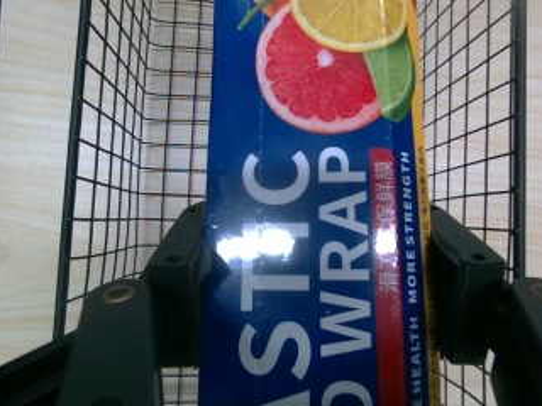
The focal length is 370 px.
the surface at (x=322, y=317) range from camera	7 cm
the surface at (x=224, y=290) z distance from camera	7 cm
est. distance the surface at (x=190, y=171) to the box at pixel (x=314, y=254)	13 cm
the surface at (x=331, y=32) distance from viewpoint	7 cm
closer to camera (the surface at (x=409, y=215) vs the surface at (x=190, y=171))	the surface at (x=409, y=215)
lens-to-box at pixel (x=314, y=254) distance	7 cm
viewer distance to the surface at (x=234, y=159)	7 cm
